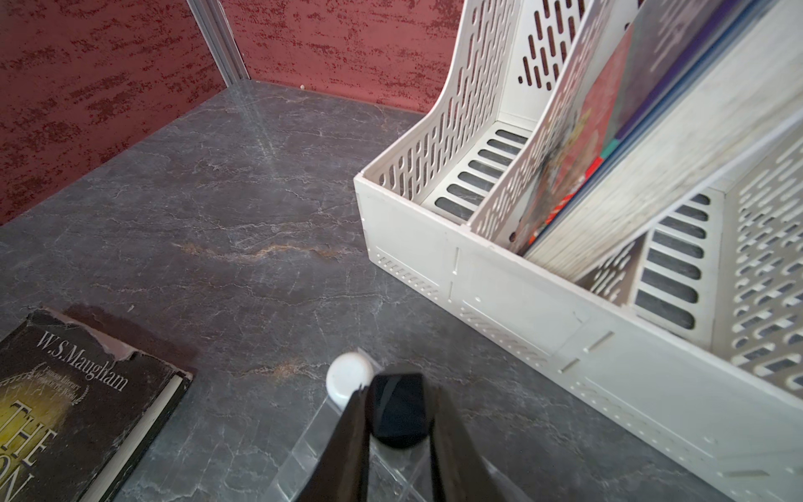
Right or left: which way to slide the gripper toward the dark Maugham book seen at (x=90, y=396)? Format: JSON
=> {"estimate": "left"}
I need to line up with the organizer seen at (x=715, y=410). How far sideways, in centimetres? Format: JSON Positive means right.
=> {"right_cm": 13.7}
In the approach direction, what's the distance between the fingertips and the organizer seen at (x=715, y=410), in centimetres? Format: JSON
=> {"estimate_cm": 1.7}
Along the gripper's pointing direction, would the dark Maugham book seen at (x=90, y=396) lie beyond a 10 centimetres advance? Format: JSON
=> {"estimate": false}
